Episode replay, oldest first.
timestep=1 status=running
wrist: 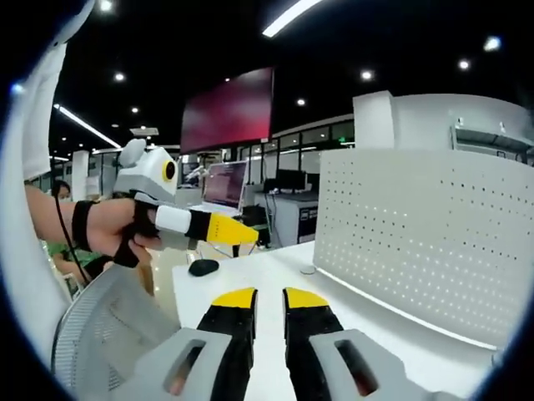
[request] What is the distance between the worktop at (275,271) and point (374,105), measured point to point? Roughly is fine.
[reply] Approx. 2870 mm
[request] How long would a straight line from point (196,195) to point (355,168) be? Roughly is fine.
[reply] Approx. 4086 mm
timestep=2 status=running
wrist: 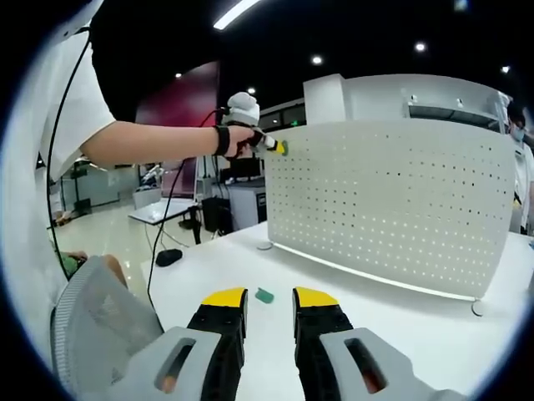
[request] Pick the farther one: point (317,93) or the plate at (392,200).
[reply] Point (317,93)
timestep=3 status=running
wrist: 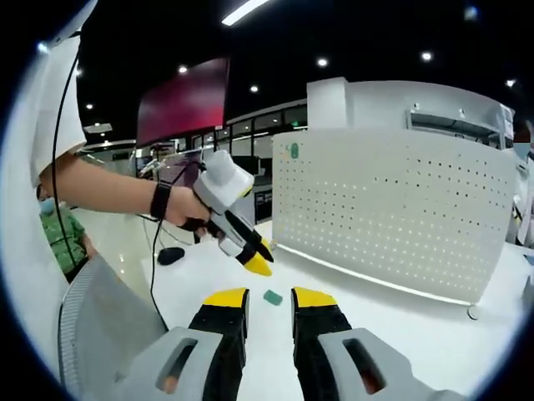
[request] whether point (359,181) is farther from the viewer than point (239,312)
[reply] Yes
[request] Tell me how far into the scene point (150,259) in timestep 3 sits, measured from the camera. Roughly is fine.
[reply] Approx. 454 mm
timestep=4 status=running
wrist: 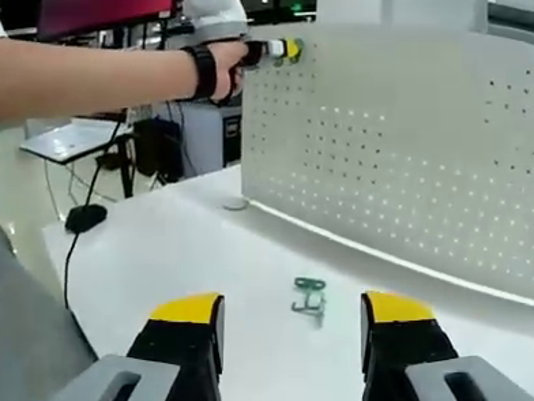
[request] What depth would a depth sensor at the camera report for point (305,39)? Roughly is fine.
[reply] Approx. 422 mm
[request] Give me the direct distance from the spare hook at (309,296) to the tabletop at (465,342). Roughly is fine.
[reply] Approx. 223 mm
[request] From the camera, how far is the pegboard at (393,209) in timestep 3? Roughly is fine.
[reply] Approx. 321 mm
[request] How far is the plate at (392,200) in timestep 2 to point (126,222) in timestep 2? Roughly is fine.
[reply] Approx. 4918 mm
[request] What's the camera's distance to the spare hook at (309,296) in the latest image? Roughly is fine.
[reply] Approx. 378 mm
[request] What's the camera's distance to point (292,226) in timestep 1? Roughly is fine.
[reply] Approx. 2460 mm
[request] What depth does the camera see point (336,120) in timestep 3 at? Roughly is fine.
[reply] Approx. 2350 mm
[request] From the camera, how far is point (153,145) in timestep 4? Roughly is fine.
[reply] Approx. 2608 mm
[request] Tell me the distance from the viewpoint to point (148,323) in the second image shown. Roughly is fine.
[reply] Approx. 223 mm
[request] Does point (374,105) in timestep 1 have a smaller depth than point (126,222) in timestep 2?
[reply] Yes
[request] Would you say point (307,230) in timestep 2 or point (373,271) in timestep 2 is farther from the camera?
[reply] Point (307,230) in timestep 2
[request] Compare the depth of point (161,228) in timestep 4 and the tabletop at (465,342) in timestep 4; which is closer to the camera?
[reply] The tabletop at (465,342) in timestep 4
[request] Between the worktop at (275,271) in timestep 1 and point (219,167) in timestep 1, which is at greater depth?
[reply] Point (219,167) in timestep 1
